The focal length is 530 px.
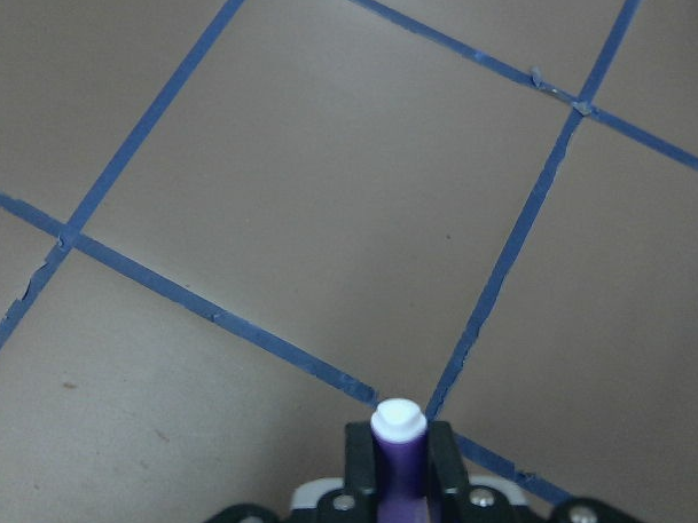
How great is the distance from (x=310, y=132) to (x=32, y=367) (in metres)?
0.219

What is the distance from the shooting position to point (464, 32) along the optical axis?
375 mm

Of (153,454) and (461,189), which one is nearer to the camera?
(153,454)

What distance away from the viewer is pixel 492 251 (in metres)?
0.335

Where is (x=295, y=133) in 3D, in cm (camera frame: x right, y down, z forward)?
(-3.5, -8.4, 35.0)

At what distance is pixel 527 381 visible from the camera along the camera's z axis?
31.6cm

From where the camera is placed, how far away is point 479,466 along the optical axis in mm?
303

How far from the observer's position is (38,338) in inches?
12.24

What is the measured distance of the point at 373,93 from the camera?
0.360 meters

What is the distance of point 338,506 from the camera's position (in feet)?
0.368

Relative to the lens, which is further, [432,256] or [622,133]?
[622,133]

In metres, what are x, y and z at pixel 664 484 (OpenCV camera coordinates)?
(0.183, 0.130, 0.304)

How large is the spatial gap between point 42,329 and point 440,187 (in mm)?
256

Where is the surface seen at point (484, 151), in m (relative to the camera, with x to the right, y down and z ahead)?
(0.090, -0.073, 0.353)

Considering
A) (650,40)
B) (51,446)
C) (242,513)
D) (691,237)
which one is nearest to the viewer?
(242,513)

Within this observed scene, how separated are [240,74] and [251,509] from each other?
1.022ft

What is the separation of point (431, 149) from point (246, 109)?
12.5 cm

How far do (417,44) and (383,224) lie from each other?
0.136m

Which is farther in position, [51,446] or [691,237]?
[691,237]

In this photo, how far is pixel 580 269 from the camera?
0.335 metres

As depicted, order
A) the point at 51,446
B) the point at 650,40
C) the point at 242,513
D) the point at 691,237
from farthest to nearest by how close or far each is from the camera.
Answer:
the point at 650,40
the point at 691,237
the point at 51,446
the point at 242,513

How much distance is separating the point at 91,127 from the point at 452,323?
0.858ft

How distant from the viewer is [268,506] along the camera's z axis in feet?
0.962
